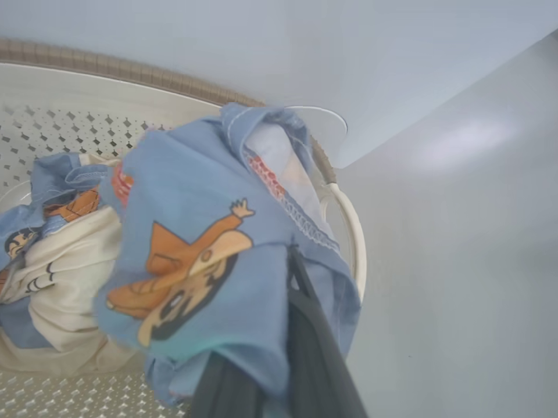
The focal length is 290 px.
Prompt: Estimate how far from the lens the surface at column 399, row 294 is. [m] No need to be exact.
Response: 0.42m

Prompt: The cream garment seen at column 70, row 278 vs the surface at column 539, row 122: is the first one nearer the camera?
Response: yes

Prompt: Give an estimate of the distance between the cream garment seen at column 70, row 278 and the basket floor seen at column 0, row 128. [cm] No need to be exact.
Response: 12cm

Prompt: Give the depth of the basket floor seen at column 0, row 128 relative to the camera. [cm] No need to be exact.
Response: 20cm

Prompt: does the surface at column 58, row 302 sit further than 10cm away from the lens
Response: yes

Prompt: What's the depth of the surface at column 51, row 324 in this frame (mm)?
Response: 207mm

